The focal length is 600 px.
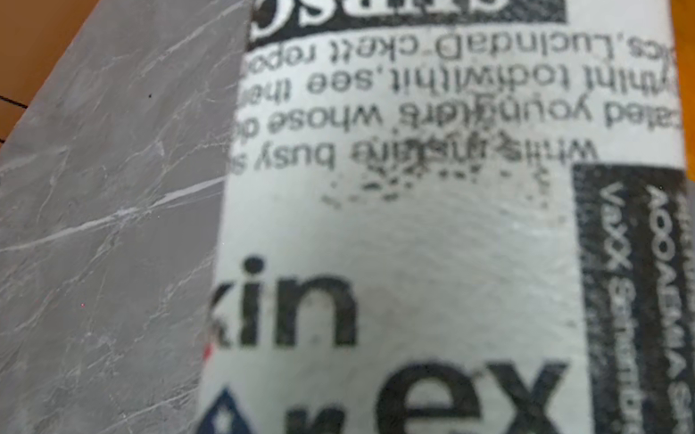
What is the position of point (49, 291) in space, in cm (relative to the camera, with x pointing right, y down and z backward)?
(-20.5, 4.3, -49.0)

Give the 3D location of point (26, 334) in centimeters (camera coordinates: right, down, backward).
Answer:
(-21.9, 7.0, -49.3)

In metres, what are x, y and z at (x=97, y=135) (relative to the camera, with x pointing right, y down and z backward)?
(-0.190, -0.065, -0.510)

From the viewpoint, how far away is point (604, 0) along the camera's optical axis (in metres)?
0.070

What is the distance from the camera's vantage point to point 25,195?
1.799 feet

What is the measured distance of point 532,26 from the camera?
0.229ft

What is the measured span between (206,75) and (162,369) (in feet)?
0.604

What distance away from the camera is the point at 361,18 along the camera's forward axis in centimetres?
7.6

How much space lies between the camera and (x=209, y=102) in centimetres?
43.9

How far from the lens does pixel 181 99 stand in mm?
459

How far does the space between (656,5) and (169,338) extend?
37.1cm

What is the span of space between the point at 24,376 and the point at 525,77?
48.5cm

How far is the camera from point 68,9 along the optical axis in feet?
1.891

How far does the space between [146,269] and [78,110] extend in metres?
0.183

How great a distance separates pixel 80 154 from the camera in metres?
0.517

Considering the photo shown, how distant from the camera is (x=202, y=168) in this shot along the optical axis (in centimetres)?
42.5
